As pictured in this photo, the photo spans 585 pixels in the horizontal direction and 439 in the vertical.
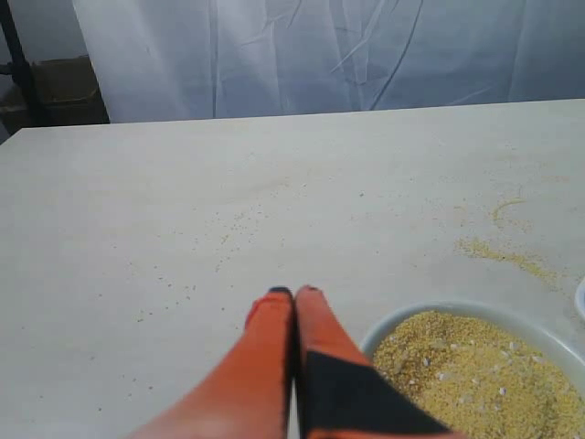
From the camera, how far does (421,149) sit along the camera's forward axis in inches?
22.03

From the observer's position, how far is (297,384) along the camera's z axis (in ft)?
0.346

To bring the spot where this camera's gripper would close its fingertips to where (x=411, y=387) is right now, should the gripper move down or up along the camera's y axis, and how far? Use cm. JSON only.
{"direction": "down", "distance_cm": 7.0}

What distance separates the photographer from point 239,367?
0.078 m

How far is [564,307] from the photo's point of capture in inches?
13.19

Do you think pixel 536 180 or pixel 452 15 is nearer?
pixel 536 180

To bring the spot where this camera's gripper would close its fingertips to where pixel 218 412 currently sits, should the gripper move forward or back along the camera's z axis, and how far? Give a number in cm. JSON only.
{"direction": "back", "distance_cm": 5.5}

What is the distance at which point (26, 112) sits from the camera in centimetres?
78.4

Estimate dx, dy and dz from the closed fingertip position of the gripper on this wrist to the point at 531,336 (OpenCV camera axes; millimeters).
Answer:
(134, 45, 138)

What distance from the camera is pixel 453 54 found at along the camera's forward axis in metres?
0.752

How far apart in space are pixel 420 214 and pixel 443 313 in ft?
0.608

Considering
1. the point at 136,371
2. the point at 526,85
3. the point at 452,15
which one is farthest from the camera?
the point at 526,85

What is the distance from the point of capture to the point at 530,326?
10.18 inches

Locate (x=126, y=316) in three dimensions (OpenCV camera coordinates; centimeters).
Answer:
(-12.9, 9.2, 35.5)

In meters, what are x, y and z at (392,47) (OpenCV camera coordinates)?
(0.168, -0.252, 0.750)

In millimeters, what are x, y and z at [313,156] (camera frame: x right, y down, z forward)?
(27, -53, 564)

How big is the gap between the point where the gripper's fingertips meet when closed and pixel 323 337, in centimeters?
3.1

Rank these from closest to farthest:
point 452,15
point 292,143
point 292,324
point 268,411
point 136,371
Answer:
point 268,411 < point 292,324 < point 136,371 < point 292,143 < point 452,15

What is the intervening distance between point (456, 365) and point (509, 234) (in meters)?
0.201

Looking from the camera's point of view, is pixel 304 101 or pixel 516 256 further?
pixel 304 101

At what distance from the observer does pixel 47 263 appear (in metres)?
0.417

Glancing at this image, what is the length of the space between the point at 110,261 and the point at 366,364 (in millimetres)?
380

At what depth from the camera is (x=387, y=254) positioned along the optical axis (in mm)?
397

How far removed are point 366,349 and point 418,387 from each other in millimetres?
33

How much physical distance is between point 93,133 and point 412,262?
1.657 feet

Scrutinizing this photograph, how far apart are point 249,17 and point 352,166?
13.61 inches

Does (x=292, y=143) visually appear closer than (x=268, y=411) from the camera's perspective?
No
